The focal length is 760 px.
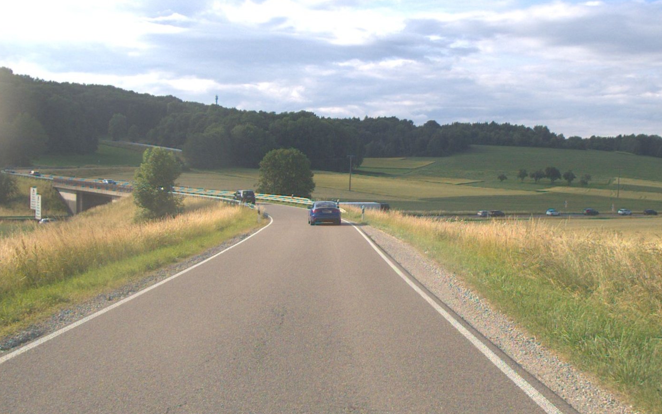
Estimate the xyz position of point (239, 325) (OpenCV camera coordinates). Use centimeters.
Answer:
(-117, 145, 981)

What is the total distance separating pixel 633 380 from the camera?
6.63 m

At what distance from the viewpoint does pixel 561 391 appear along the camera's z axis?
21.8 feet

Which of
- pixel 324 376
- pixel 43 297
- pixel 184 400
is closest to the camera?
pixel 184 400

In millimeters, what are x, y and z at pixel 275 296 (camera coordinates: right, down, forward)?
(-953, 1443, 13001)

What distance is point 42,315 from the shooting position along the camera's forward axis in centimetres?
1051

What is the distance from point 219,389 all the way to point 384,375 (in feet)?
4.97

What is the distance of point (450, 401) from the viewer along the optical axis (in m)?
6.11

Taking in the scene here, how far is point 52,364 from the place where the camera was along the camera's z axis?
737 cm

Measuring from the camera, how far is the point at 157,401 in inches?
235

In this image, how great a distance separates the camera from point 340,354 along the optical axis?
311 inches

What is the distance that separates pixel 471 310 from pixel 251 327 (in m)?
3.93

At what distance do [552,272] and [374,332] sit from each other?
7648 millimetres

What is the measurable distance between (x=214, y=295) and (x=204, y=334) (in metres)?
3.91

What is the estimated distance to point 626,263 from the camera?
12.7 m

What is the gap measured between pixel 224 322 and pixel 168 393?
3718 mm

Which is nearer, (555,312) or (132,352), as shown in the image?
(132,352)

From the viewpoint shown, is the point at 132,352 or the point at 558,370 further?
the point at 132,352

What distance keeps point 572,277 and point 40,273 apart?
1010cm

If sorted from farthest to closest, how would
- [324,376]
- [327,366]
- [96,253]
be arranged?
[96,253]
[327,366]
[324,376]

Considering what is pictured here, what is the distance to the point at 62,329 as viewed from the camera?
940cm

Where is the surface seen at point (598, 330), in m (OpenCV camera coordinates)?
(3.06, 1.34, 8.65)

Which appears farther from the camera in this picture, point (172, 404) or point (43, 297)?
point (43, 297)
